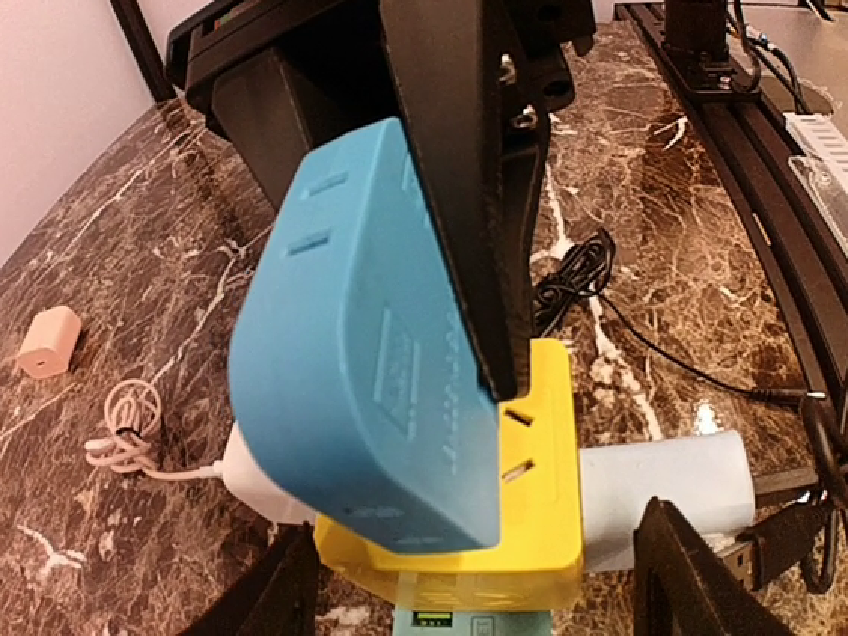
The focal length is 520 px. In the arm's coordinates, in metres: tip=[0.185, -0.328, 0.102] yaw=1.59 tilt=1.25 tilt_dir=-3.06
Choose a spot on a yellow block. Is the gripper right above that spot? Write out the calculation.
Yellow block: pixel (532, 571)
Where the gripper would land: (453, 550)
Error right in the image ≈ 0.016 m
Error up in the image ≈ -0.005 m
Image right, in the arm's axes = (cos(yaw), sin(yaw)) = (cos(1.59), sin(1.59)) = (-0.019, 1.000)
Image up, in the arm's axes = (-sin(yaw), cos(yaw)) = (-1.000, -0.019)
Move = error right × image right + error up × image up = 0.016 × (-0.019, 1.000) + (-0.005) × (-1.000, -0.019) = (0.005, 0.016) m
Goal = tip + move = (0.185, -0.328) + (0.005, 0.016) = (0.190, -0.312) m
Distance to move = √(0.005² + 0.016²) = 0.017 m
Lined up (within 0.02 m)? 0.017 < 0.02, so yes
